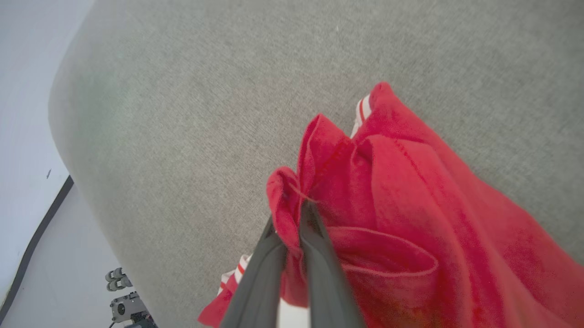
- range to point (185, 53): 20 centimeters.
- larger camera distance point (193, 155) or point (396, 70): Point (193, 155).
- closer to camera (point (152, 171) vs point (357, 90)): Point (357, 90).
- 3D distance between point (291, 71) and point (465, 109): 11 centimeters.
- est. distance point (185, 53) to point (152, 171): 11 centimeters.
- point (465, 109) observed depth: 12 centimeters.
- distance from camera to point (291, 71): 16 centimeters.
